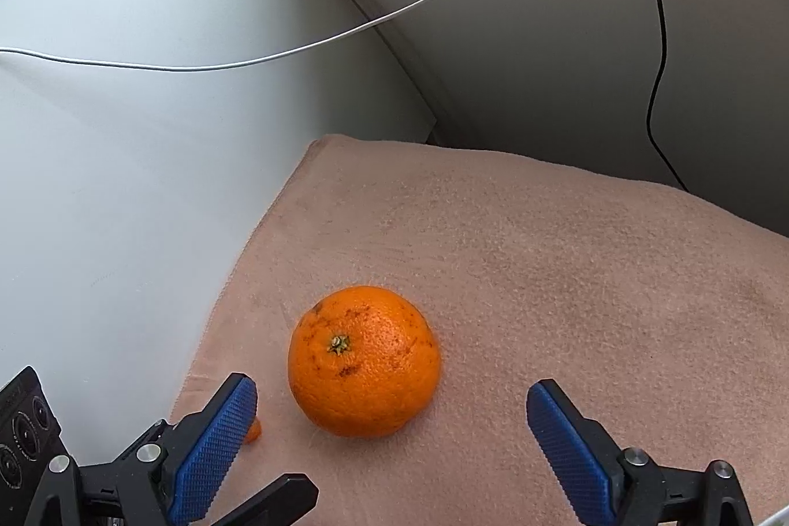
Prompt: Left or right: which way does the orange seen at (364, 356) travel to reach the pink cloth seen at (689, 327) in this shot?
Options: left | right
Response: right

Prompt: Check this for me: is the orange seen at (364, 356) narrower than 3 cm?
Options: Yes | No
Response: No

